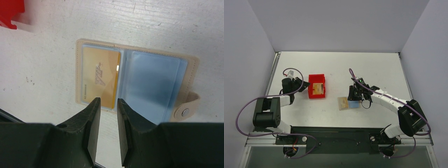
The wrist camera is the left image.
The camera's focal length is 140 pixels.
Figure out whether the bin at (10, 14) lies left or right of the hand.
The answer is left.
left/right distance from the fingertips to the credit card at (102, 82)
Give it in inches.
Should be 0.4 inches to the left.
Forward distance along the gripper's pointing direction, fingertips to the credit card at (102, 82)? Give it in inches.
2.0 inches in the pointing direction.
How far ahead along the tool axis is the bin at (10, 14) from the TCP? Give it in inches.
Close to 5.0 inches.
